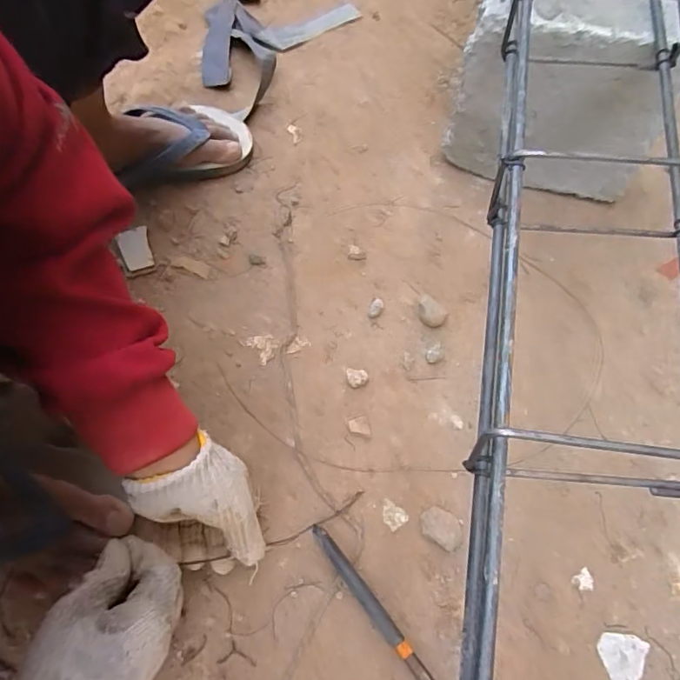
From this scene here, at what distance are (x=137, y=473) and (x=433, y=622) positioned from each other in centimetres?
28.2

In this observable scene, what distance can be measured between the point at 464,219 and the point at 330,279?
0.581 ft

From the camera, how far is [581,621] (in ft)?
1.509

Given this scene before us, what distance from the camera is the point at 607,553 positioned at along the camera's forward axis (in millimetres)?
484

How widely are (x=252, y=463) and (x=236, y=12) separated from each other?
0.667 m

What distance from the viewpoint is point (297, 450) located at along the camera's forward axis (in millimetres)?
512

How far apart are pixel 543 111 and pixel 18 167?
1.663 feet

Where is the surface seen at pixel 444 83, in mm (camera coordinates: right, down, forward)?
(146, -358, 741)

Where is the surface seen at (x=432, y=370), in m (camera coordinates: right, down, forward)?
(0.096, 0.032, 0.552)

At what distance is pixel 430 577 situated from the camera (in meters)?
0.470

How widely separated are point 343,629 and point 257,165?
20.93 inches

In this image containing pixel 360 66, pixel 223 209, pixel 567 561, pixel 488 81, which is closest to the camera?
pixel 567 561

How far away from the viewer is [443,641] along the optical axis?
1.482ft

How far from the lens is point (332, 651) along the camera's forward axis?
0.440 meters

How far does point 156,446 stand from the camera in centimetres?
35.1

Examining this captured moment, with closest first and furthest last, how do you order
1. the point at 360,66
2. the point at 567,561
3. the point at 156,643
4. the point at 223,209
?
1. the point at 156,643
2. the point at 567,561
3. the point at 223,209
4. the point at 360,66

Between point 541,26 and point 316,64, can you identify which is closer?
point 541,26

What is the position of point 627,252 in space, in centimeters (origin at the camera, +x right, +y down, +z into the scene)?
(33.1, -10.1, 61.2)

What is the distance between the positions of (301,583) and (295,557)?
21 mm

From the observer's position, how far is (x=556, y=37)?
0.491m

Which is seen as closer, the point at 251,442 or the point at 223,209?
the point at 251,442

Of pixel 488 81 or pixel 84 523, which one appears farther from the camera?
pixel 488 81

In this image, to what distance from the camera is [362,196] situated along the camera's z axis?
64.6 centimetres
